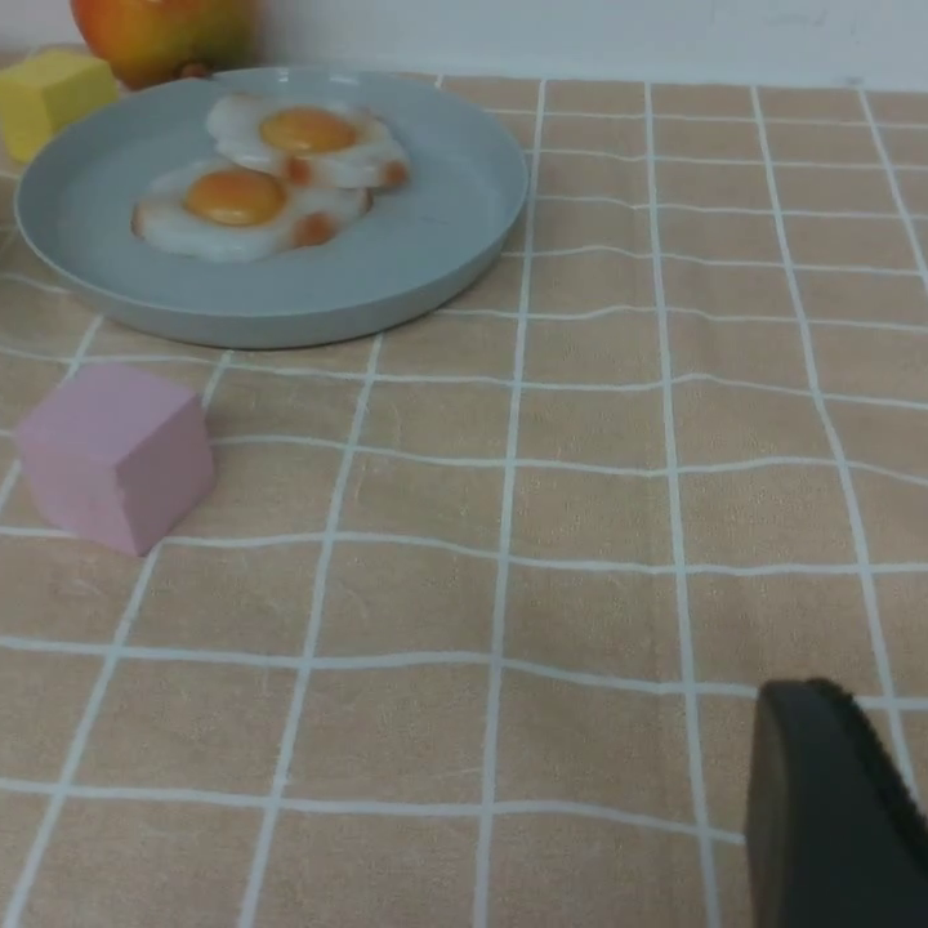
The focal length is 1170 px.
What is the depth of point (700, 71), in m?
0.546
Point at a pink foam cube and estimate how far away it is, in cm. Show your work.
Location: (114, 436)
Edge pixels: (50, 522), (185, 387)
Size in pixels = √((185 - 50)² + (522 - 387)²) = 191 px
Actual size ≈ 5.3 cm
Depth = focal length × actual size / size in pixels = 1170 × 5.3 / 191 = 32.5 cm
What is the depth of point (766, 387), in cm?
37.4
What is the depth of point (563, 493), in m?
0.338
